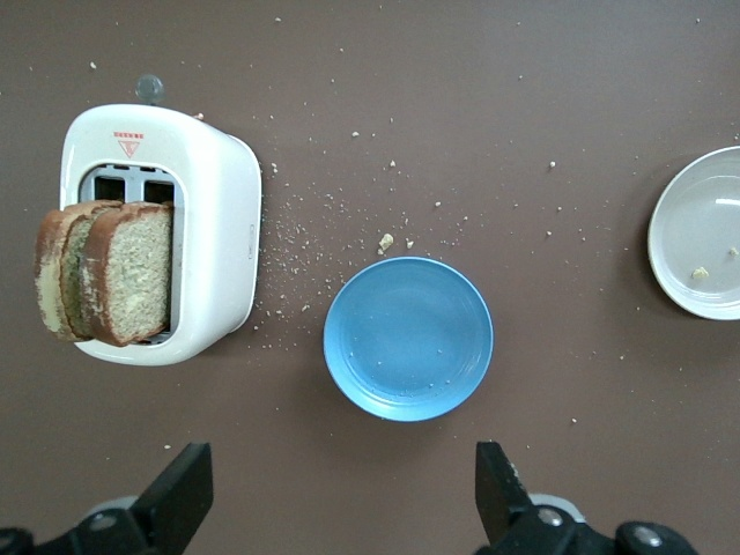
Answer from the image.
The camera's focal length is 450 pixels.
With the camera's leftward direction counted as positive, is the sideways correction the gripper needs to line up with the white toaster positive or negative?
Positive.
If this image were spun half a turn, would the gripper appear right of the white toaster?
No.
